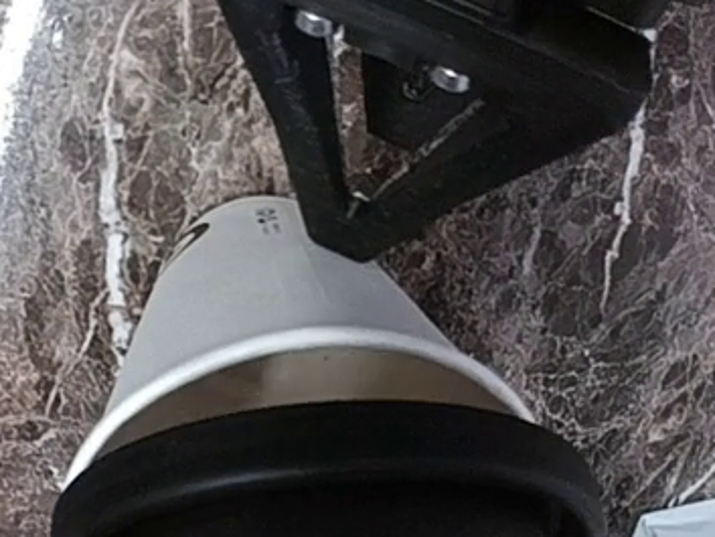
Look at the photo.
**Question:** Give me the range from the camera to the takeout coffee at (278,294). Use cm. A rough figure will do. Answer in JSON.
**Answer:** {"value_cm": 12}

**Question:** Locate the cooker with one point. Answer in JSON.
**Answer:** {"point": null}

